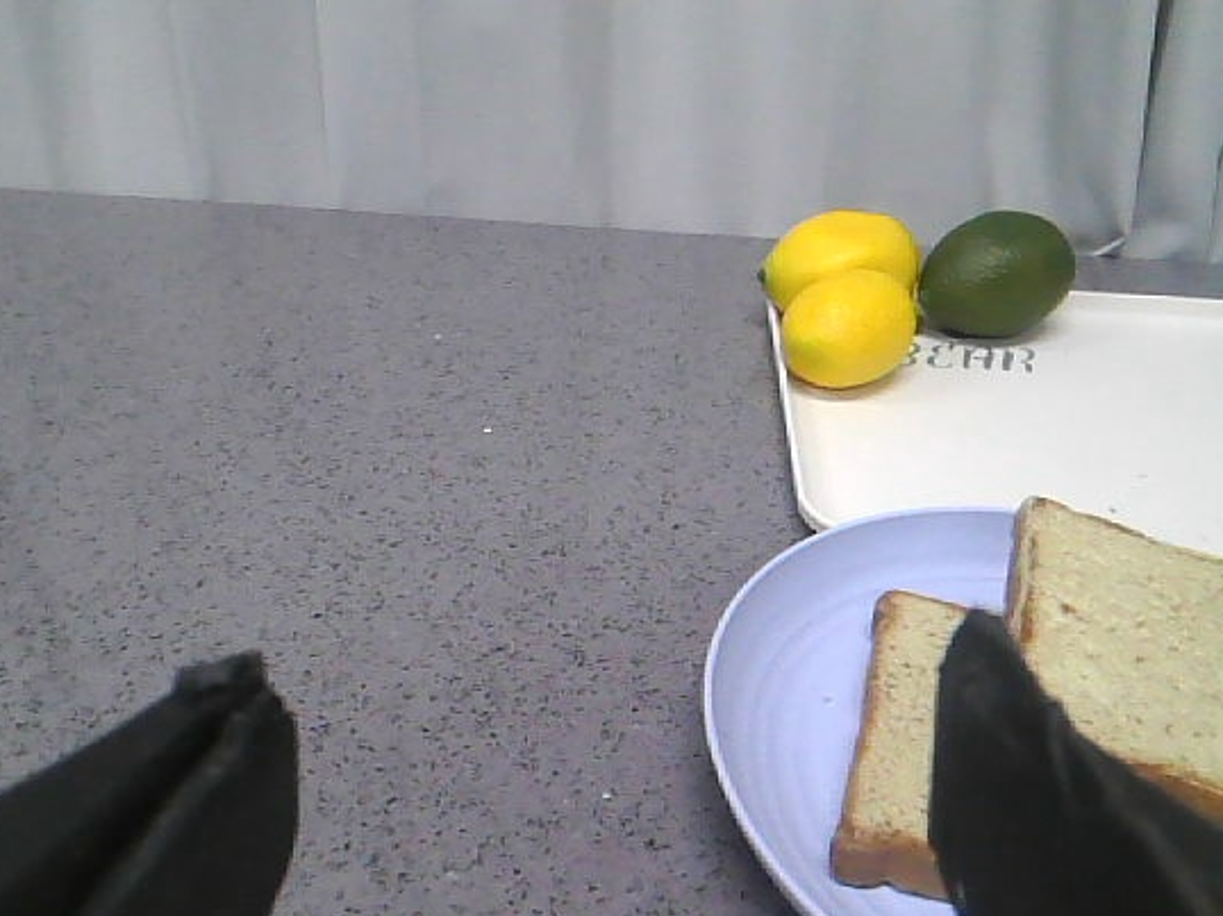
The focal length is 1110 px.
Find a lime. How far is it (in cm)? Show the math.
Pixel: (994, 276)
Edges: (921, 275), (1074, 275)
Size in the image = 1074 - 921 = 153 px
True size ~ 7.8 cm
Depth = focal length * true size / size in the image = 1110 * 7.8 / 153 = 56.6 cm
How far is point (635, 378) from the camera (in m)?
0.568
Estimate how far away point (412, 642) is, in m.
0.393
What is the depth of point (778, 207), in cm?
74.1
